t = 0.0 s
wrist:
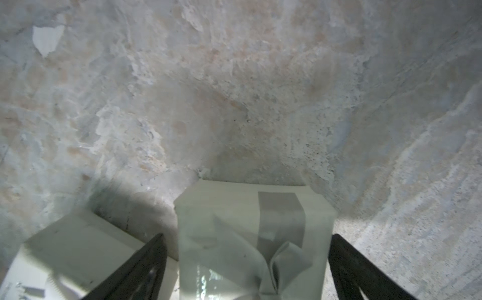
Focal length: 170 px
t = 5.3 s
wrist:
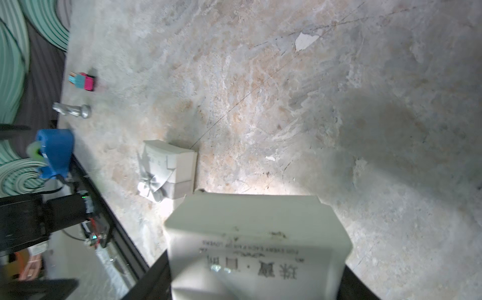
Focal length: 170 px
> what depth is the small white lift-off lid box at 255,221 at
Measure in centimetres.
7.0 cm
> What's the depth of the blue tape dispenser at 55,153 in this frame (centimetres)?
39.6 cm
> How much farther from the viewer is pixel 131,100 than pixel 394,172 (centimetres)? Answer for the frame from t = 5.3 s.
16.6 cm
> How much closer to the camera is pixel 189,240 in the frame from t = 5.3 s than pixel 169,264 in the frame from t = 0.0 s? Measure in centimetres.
4.6 cm
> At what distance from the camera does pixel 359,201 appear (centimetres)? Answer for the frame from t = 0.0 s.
11.5 cm
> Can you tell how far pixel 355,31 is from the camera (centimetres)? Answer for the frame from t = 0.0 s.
9.9 cm
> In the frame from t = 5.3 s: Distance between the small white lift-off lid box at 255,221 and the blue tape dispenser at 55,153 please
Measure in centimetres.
55.5 cm
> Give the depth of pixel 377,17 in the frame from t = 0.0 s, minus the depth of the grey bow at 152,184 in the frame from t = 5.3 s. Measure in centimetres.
-11.8 cm
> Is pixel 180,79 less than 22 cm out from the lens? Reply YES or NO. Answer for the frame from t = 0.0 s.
YES
